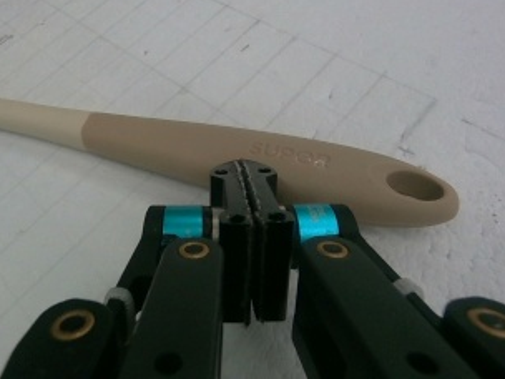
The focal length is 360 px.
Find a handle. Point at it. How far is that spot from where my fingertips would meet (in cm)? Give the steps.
Where the fingertips would meet: at (231, 200), depth ≈ 11.2 cm
Handle: at (394, 195), depth ≈ 8.7 cm
Ahead = object depth - fingertip depth = 8.7 - 11.2 = -2.5 cm
Right of the fingertips ≈ 3.7 cm
Down from the fingertips ≈ -0.3 cm
Straight-line distance = √(ahead² + right² + down²) = √((-2.5)² + 3.7² + (-0.3)²) = 4.5 cm
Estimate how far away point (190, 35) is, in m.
0.16
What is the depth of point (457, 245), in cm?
10.0
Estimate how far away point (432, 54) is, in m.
0.13
